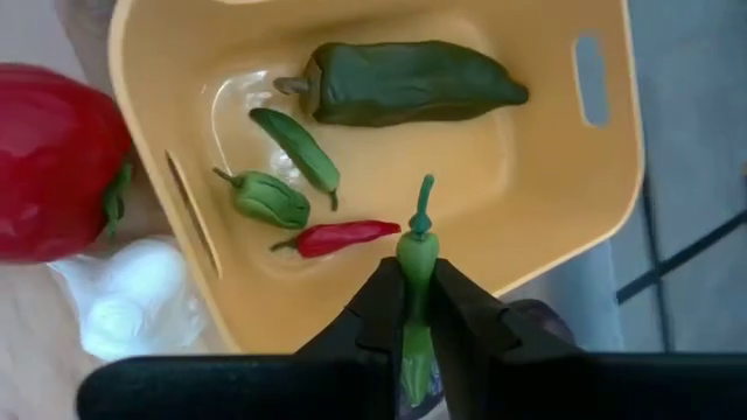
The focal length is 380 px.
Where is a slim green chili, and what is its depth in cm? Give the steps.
Pixel: (298, 147)
Endpoints: (264, 107), (336, 188)
Size in pixels = √((336 − 264)² + (188 − 107)²) = 108 px
True size ≈ 5.4 cm
Distance from the camera = focal length × true size ÷ size in pixels = 380 × 5.4 ÷ 108 = 19.0 cm
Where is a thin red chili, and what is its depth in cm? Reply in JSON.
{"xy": [340, 237], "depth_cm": 20.2}
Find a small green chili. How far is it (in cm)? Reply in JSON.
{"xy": [416, 252], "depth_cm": 9.7}
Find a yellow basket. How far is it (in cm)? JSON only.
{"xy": [584, 175], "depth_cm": 20.5}
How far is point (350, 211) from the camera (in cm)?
21.2
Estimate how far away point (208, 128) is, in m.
0.179
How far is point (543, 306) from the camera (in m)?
0.237
